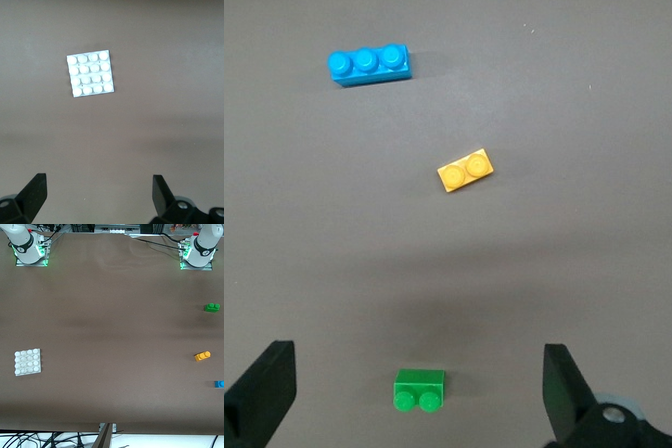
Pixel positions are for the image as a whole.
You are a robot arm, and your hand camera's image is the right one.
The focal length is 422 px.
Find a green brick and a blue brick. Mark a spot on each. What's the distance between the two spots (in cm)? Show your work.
Green brick: at (418, 391), depth ≈ 52.1 cm
Blue brick: at (368, 65), depth ≈ 49.4 cm
Gap across the image ≈ 40.2 cm
Depth gap = 52.1 - 49.4 = 2.7 cm
Straight-line distance = √(gap across the image² + depth gap²) = √(40.2² + 2.7²) = 40.3 cm
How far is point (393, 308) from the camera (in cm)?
56.1
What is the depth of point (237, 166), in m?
0.55
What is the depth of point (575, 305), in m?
0.55
